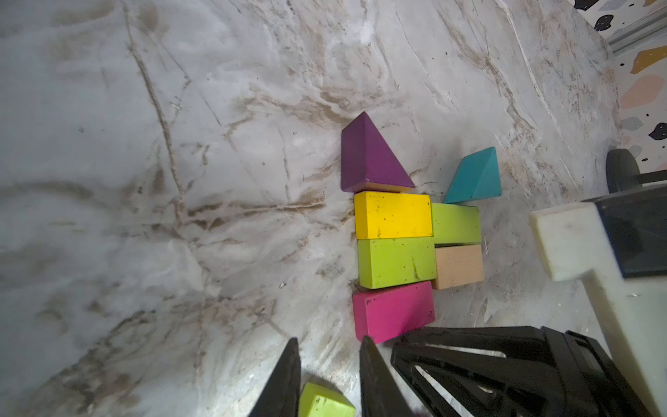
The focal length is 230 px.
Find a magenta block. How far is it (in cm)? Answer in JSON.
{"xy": [393, 311], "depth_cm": 15.4}
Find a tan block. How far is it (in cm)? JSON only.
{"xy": [459, 266], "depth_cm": 18.9}
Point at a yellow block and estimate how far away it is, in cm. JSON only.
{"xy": [392, 215], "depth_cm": 16.1}
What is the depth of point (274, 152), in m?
0.14
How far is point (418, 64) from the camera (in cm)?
21.1
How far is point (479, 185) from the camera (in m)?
0.19
